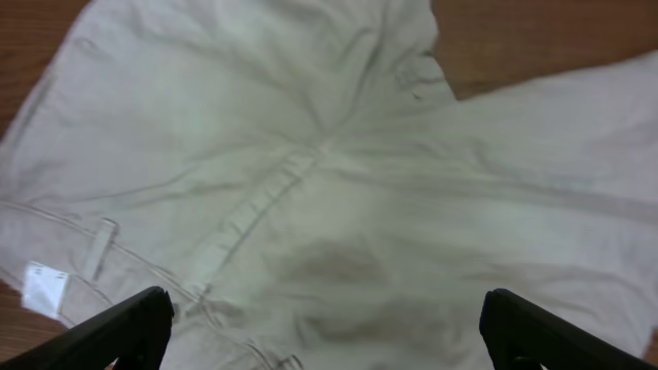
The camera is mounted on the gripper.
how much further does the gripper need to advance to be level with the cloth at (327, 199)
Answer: 17.5 cm
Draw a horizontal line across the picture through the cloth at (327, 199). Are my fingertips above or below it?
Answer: below
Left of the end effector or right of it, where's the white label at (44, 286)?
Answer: left
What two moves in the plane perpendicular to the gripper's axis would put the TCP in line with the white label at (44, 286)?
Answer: left 24.2 cm, down 12.7 cm
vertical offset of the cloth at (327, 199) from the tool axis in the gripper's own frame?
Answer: down 5.6 cm
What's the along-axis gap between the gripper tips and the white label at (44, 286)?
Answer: 14.8 cm
